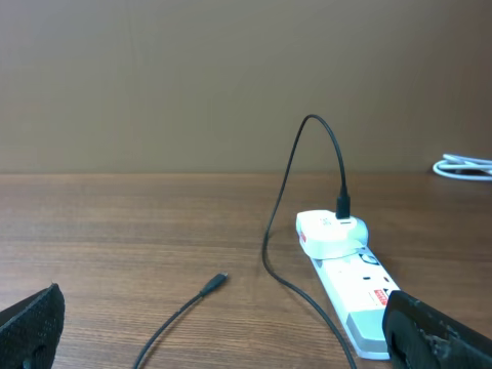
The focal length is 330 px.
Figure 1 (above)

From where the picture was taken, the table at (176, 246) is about 43 cm away.
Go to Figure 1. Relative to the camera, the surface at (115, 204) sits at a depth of 53 cm.
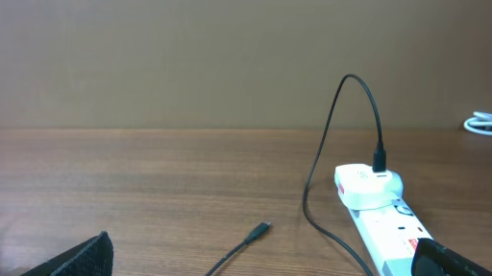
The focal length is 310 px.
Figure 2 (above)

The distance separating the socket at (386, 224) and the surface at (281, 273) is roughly 12 cm.
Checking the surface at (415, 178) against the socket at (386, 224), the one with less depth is the socket at (386, 224).
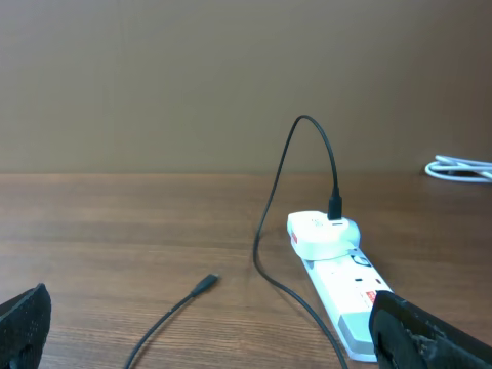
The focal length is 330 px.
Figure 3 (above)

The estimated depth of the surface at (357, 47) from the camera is 55 cm.
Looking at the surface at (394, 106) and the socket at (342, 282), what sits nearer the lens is the socket at (342, 282).
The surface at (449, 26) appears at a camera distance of 54 cm.
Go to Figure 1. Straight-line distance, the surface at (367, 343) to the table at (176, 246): 25 cm.
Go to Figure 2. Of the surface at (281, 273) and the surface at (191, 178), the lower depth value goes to the surface at (281, 273).
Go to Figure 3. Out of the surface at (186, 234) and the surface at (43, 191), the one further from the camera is the surface at (43, 191).
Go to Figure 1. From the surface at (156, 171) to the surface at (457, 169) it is 55 cm.
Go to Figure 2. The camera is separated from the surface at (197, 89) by 63 cm.
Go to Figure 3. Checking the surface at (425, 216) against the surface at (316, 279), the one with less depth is the surface at (316, 279).
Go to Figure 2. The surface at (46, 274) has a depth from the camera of 7 cm.
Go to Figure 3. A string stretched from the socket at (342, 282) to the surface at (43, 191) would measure 52 cm.
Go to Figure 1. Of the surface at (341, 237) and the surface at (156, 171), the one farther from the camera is the surface at (156, 171).
